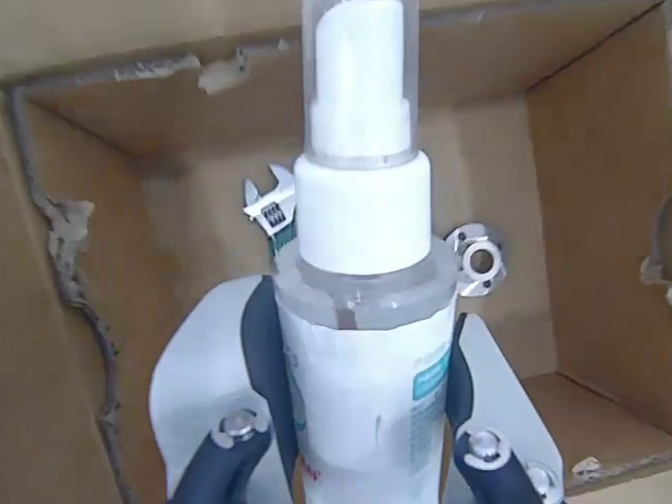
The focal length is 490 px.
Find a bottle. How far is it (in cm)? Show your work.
Location: (367, 282)
Opposite edges: (275, 274), (455, 274)
Apparent span = 455 - 275 = 180 px
Real span ~ 3.8 cm
Depth = focal length * real span / apparent span = 490 * 3.8 / 180 = 10.3 cm
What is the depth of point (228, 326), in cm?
11.0
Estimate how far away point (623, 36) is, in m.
0.26
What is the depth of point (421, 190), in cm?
9.5
